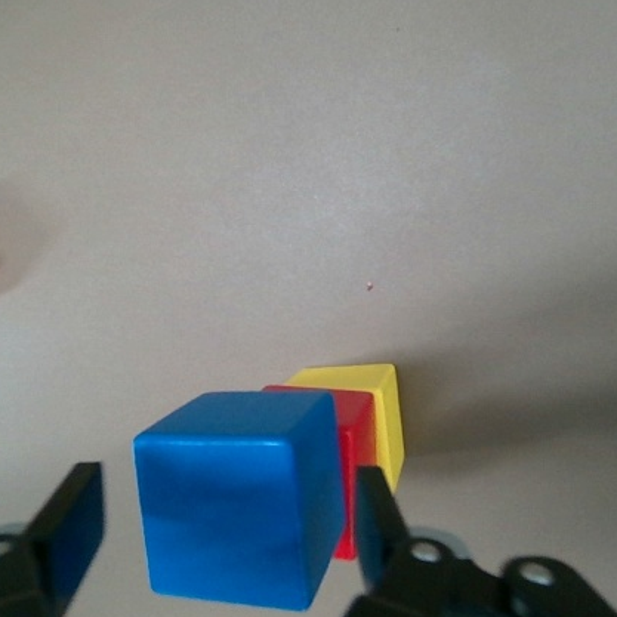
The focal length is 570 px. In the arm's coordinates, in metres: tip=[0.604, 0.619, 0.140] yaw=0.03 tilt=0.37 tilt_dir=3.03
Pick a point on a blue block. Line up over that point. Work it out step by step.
Blue block: at (237, 494)
Where the gripper would land: (233, 491)
Gap right in the picture ≈ 0.005 m
Gap up in the picture ≈ 0.004 m
Picture right, in the arm's axes = (cos(yaw), sin(yaw)) = (cos(0.03), sin(0.03)) = (1.000, 0.030)
Picture up, in the arm's axes = (-sin(yaw), cos(yaw)) = (-0.030, 1.000)
Move = gap right × picture right + gap up × picture up = 0.005 × (1.000, 0.030) + 0.004 × (-0.030, 1.000) = (0.005, 0.004) m
New position = tip + move = (0.604, 0.619) + (0.005, 0.004) = (0.609, 0.623) m
Length of the move = √(0.005² + 0.004²) = 0.006 m
Lined up before the move (within 0.02 m)? 0.006 < 0.02, so yes
